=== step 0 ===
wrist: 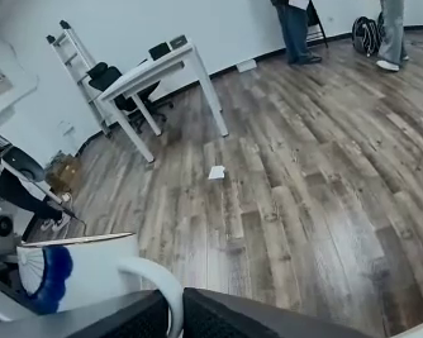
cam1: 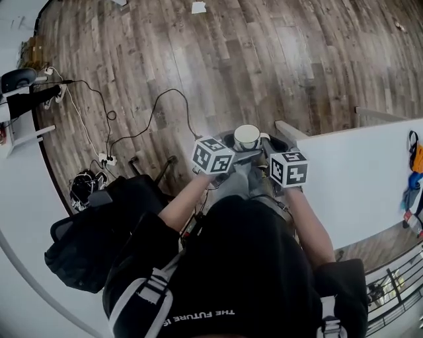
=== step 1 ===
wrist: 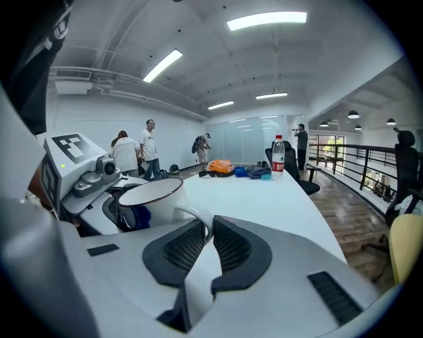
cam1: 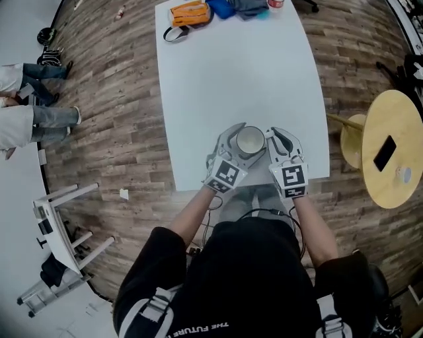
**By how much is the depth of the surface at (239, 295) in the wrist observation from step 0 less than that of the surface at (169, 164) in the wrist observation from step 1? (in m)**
3.41

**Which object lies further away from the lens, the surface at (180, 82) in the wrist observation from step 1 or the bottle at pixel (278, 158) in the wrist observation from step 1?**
surface at (180, 82) in the wrist observation from step 1

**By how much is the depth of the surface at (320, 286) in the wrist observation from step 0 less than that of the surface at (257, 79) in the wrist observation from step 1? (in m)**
2.36

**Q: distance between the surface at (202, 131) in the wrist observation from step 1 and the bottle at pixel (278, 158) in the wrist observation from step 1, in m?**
5.77

